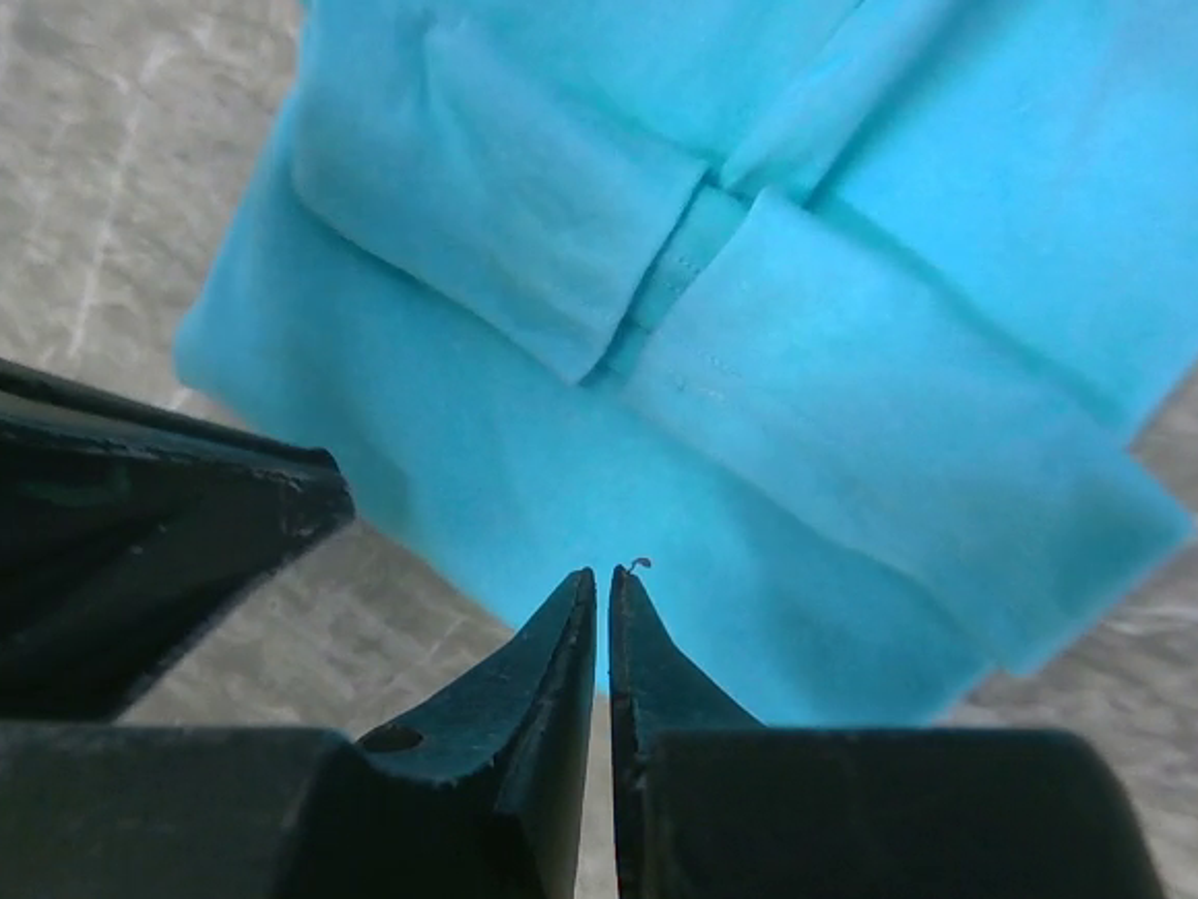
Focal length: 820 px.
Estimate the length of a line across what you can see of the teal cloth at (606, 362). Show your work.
Real size ~ 23.9 cm
Endpoints: (178, 362), (1192, 362)
Size in the image = 1192 - 178 = 1014 px
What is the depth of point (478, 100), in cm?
17.9
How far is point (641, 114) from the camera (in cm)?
18.0
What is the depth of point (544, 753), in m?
0.074
